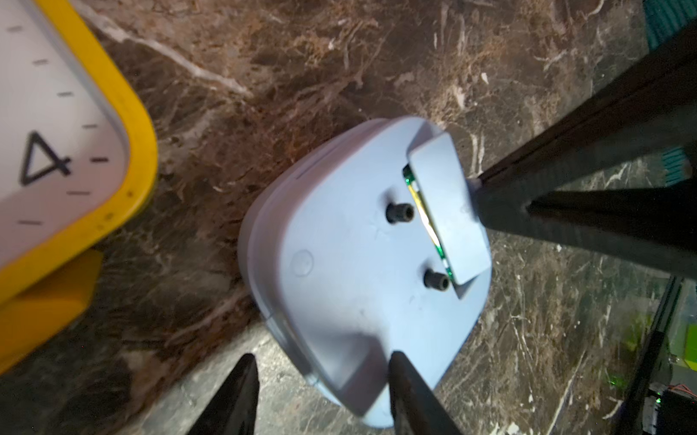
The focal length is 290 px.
From the lens, the surface at (191, 417) is about 10.1 cm away.
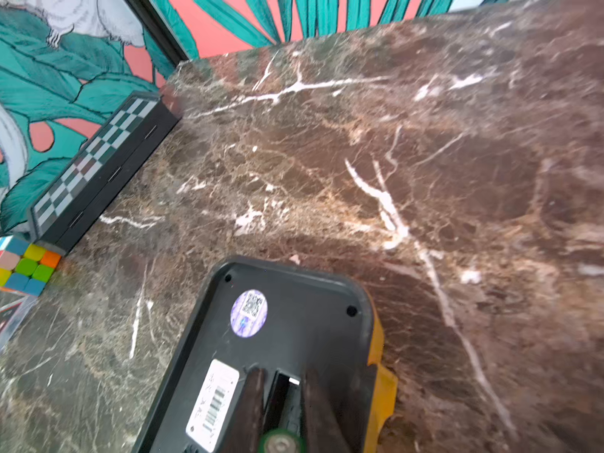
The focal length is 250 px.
From the lens, the surface at (4, 299) is about 32.6 cm away.
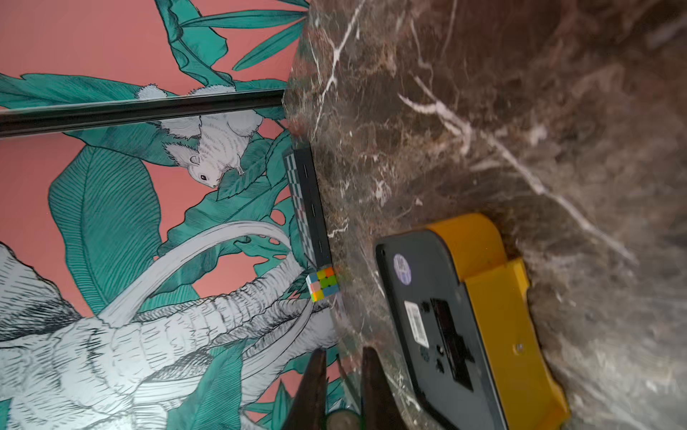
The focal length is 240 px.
From the lens, the surface at (175, 322) is about 59.4 cm away.
